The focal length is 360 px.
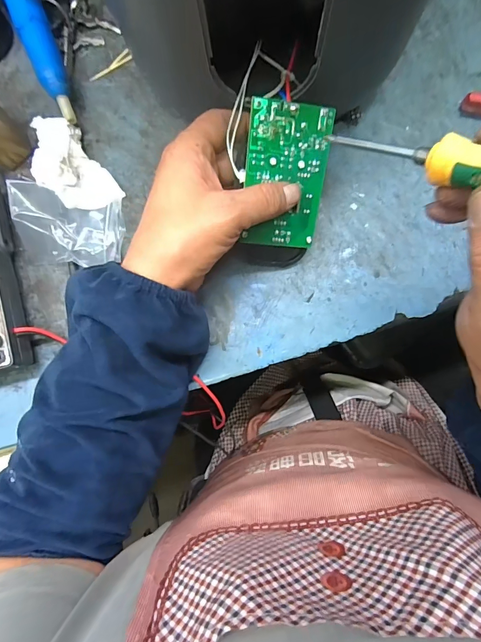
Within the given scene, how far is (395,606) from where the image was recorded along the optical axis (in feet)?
0.548

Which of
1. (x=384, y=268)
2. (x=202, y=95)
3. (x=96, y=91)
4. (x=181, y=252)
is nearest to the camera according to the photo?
(x=181, y=252)

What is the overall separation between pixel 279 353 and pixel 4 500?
24.0 centimetres

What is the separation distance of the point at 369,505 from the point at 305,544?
0.198 feet

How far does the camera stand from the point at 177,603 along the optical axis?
0.196 metres

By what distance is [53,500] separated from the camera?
0.246 metres

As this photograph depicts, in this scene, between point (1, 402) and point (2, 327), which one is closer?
point (2, 327)

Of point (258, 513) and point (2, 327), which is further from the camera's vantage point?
point (2, 327)

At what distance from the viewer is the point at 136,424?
27.1 centimetres

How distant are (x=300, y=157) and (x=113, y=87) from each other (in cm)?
20.5

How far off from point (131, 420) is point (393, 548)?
0.197 meters

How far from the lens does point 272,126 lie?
0.267m

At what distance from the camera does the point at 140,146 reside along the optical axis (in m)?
0.350

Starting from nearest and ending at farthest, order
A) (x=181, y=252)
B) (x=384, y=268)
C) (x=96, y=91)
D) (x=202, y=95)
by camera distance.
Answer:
(x=181, y=252), (x=202, y=95), (x=384, y=268), (x=96, y=91)

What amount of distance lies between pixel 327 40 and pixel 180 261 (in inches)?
6.11

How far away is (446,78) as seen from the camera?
0.340m

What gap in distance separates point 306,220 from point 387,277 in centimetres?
9.3

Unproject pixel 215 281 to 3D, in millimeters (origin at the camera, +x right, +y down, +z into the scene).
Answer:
(-22, -34, 328)

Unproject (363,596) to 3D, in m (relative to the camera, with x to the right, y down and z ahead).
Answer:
(0.066, 0.147, 0.178)

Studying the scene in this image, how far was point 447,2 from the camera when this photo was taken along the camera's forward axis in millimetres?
346

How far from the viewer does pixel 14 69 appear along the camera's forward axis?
1.195ft

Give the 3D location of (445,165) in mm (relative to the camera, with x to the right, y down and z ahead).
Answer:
(100, -74, 182)

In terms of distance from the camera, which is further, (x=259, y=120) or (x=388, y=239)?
(x=388, y=239)
